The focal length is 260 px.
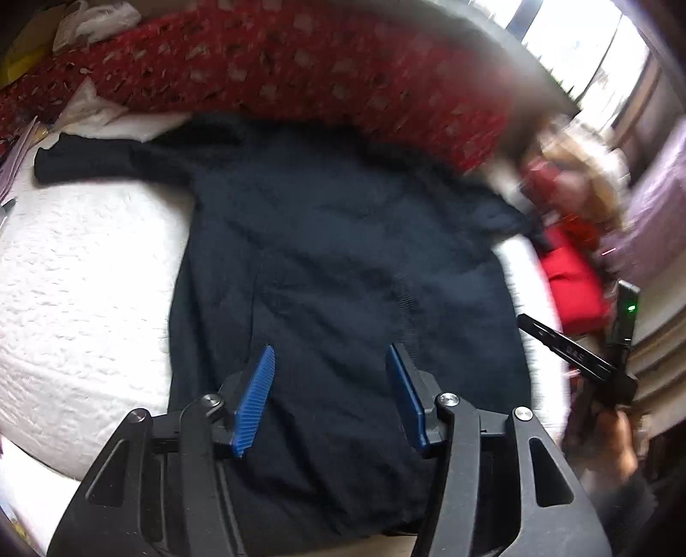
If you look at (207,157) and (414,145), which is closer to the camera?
(207,157)

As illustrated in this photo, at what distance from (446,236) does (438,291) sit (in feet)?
0.337

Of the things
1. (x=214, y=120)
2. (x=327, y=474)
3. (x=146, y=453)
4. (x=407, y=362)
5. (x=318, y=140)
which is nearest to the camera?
(x=146, y=453)

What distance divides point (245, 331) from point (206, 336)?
0.100 ft

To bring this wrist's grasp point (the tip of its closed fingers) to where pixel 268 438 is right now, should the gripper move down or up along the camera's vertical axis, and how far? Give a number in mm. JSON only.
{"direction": "down", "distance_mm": 81}

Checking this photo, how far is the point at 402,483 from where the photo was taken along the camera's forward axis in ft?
0.551

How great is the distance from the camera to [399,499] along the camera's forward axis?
16.1cm

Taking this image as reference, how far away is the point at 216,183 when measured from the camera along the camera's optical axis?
24.4 centimetres

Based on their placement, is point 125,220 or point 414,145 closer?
point 125,220

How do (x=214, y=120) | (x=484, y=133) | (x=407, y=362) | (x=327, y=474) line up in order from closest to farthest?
(x=407, y=362), (x=327, y=474), (x=214, y=120), (x=484, y=133)

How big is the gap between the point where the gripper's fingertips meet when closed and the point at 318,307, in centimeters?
10.0

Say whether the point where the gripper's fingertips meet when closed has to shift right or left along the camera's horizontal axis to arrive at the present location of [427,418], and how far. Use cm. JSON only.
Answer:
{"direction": "right", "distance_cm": 2.9}

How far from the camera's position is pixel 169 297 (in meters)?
0.207

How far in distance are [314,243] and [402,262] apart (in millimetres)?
107

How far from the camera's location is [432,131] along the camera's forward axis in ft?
1.587

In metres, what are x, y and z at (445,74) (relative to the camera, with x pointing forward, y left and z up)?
(0.367, -0.224, 0.413)

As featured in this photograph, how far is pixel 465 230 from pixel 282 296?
308 mm

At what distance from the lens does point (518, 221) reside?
441 millimetres

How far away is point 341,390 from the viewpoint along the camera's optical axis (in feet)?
0.658

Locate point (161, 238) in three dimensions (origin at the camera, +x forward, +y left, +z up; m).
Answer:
(0.230, 0.178, 0.046)

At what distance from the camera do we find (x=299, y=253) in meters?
0.247

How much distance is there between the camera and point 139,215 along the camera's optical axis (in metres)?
0.233

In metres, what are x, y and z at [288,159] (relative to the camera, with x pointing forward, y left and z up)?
(0.317, 0.058, 0.162)

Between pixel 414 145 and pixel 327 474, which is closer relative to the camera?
pixel 327 474

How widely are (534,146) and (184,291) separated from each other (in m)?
1.021

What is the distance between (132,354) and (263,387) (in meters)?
0.164

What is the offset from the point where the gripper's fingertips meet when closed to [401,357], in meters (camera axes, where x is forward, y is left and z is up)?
(-0.030, -0.028, 0.004)
